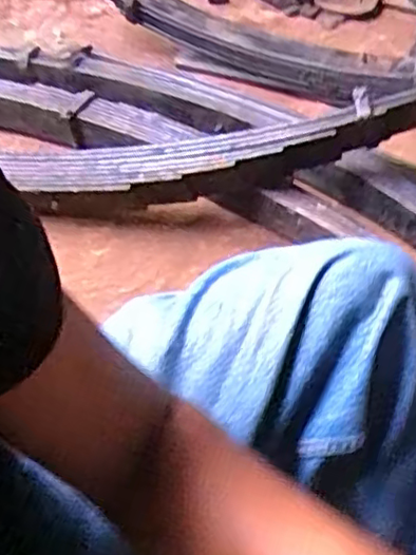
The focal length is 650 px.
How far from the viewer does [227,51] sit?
1.441 meters

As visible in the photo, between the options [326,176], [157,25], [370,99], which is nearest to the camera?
[370,99]

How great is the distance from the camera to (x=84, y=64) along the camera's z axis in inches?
54.60

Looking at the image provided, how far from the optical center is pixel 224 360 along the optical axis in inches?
17.96

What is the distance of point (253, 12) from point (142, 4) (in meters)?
0.315

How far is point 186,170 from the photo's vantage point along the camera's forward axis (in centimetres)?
110.5

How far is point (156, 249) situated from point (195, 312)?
0.716 metres

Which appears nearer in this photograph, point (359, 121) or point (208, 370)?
point (208, 370)

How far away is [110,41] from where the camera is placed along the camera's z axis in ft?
5.520

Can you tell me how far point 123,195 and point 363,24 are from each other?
2.530 feet

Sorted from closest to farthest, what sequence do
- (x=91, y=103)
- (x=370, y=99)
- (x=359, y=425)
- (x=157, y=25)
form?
(x=359, y=425)
(x=370, y=99)
(x=91, y=103)
(x=157, y=25)

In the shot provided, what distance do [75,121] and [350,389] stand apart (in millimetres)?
997

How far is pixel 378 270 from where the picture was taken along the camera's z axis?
445 millimetres

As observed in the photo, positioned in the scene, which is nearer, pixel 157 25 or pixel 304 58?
pixel 304 58

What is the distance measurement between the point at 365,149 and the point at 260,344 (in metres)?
0.726

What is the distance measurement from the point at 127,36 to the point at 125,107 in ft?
1.343

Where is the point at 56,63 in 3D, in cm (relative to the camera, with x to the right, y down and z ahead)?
(-27.0, -38.0, 139.1)

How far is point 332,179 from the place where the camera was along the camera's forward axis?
115.7 cm

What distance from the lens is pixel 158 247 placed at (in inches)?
46.74

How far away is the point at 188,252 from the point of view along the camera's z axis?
1.185 meters

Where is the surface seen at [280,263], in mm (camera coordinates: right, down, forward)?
(54, -9, 484)

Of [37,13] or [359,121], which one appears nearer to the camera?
[359,121]

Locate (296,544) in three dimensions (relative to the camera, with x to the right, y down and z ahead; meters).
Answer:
(0.040, 0.125, 0.284)
